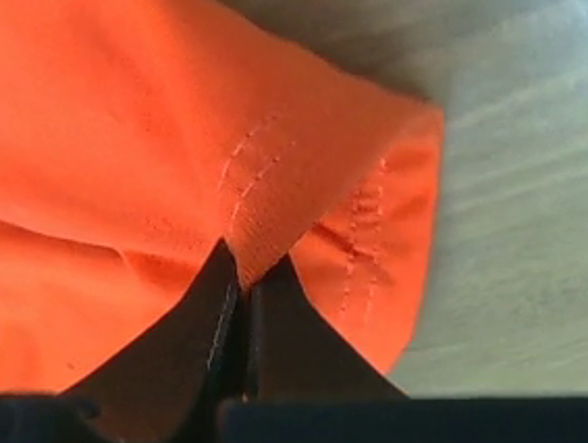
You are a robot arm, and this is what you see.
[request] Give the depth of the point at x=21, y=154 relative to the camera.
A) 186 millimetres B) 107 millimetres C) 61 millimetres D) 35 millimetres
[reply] A
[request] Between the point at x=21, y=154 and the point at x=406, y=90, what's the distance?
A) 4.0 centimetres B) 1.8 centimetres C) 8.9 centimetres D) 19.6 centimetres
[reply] C
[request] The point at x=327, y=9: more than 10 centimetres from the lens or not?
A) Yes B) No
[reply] A
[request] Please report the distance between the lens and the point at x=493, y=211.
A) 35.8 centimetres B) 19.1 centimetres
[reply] B
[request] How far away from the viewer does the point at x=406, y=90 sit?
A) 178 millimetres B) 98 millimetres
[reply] A
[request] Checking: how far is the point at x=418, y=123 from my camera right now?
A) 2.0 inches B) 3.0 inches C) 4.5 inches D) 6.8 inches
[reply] D
